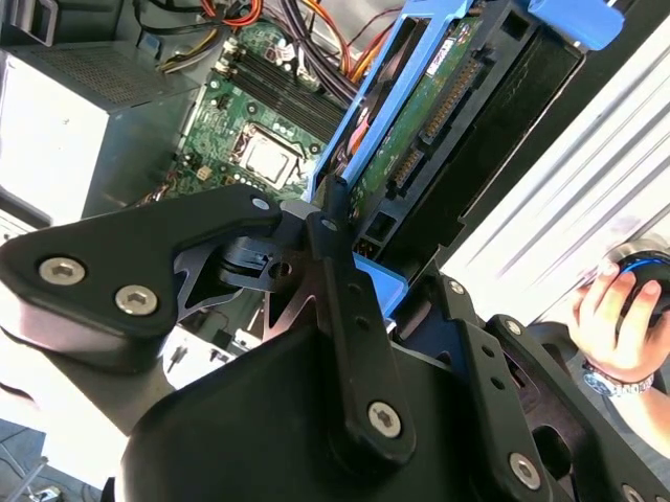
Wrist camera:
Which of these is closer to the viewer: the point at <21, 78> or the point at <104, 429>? The point at <104, 429>, by the look of it.
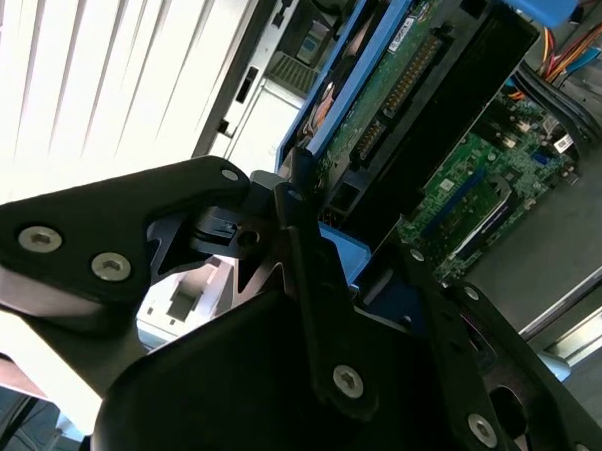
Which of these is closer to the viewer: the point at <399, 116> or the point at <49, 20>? The point at <399, 116>, by the look of it.
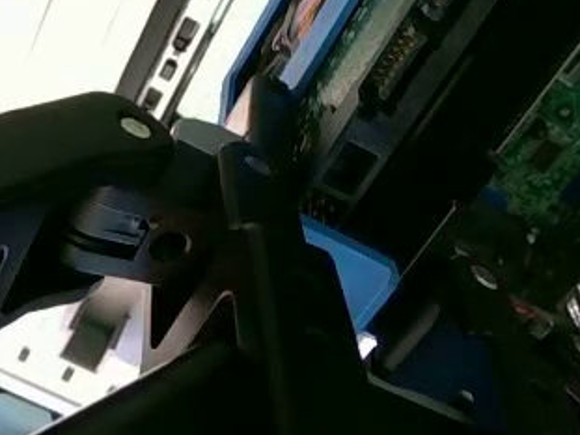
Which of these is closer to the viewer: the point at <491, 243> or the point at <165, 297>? The point at <165, 297>, by the look of it.
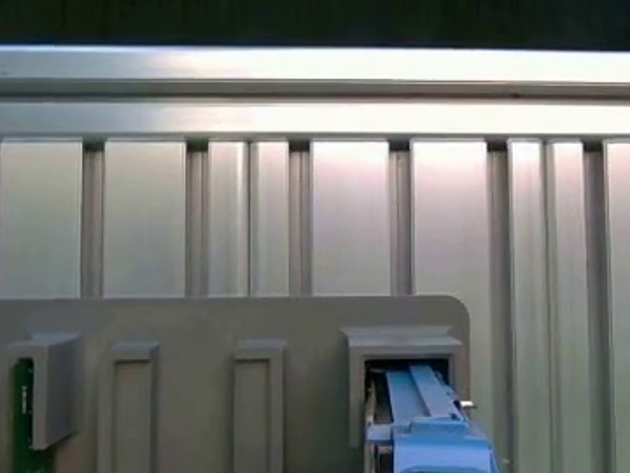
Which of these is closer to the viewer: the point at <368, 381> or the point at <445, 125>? The point at <368, 381>, by the look of it.
